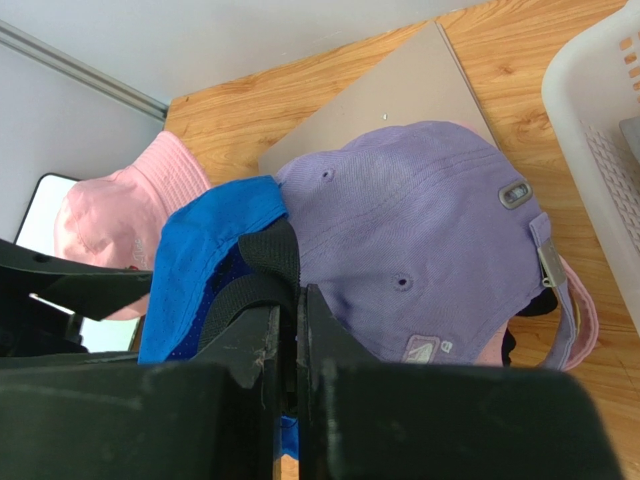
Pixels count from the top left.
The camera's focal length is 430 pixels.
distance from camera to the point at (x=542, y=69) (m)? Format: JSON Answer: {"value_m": 0.417}
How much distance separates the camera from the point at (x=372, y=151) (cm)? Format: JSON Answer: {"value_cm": 21.0}
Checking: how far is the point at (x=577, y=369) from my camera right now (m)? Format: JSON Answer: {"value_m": 0.345}
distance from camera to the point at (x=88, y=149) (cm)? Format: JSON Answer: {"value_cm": 86.6}
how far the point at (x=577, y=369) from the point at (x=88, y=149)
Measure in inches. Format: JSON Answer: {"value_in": 35.7}
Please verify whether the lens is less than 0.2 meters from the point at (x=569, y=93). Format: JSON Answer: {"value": false}
